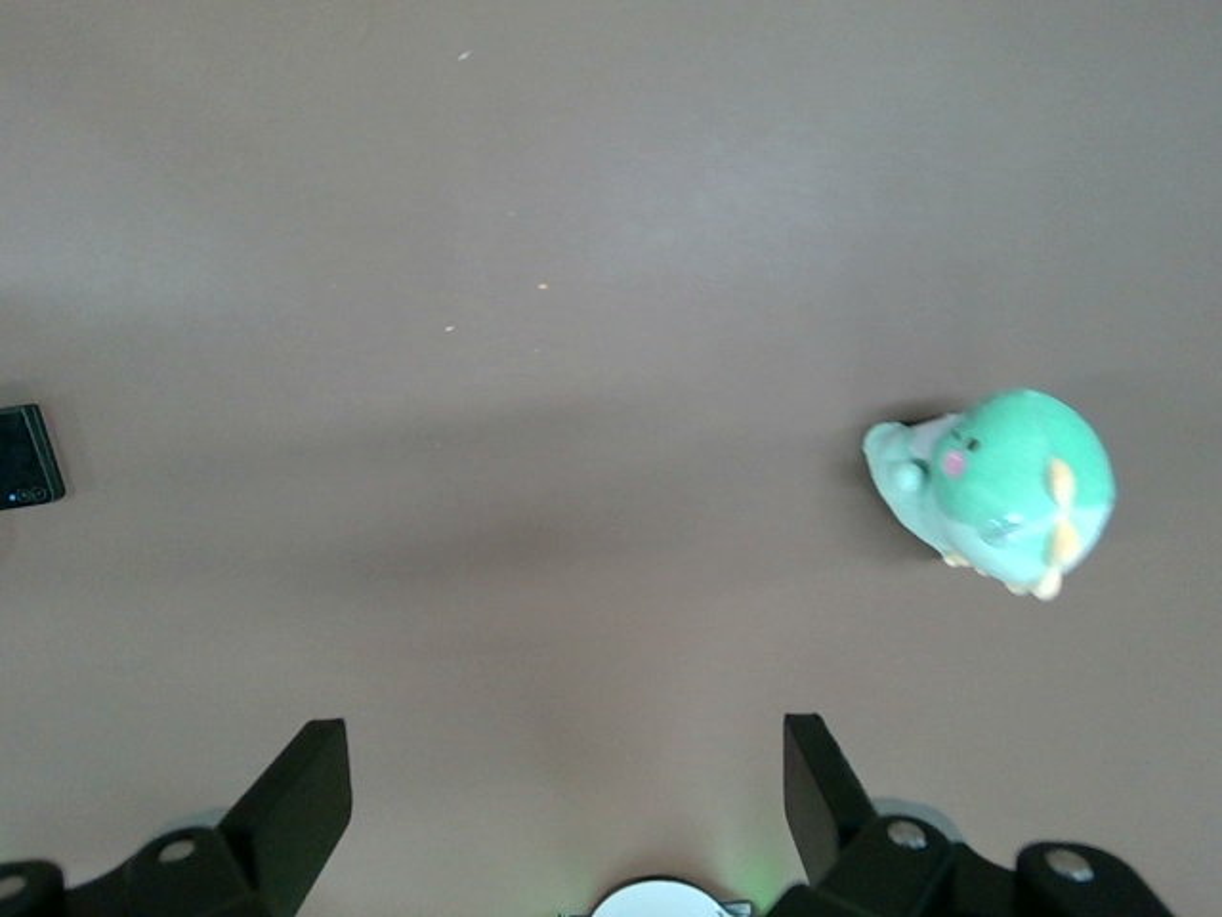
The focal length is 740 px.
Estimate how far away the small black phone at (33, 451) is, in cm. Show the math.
Actual size ~ 8.5 cm
Edges: (33, 405), (33, 505)
Apparent size = 505 - 405 = 100 px
Distance = focal length * actual size / apparent size = 740 * 8.5 / 100 = 62.9 cm
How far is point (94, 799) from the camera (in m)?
0.698
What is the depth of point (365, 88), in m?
0.555
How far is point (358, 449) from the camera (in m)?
0.618
